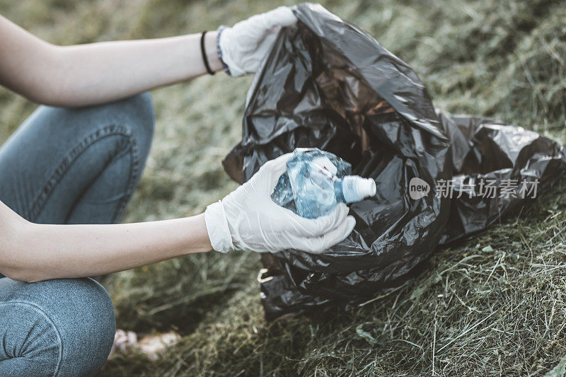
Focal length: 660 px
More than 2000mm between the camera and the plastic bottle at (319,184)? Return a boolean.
false
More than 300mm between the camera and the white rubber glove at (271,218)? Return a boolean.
true
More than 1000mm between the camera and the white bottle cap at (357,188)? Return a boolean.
false
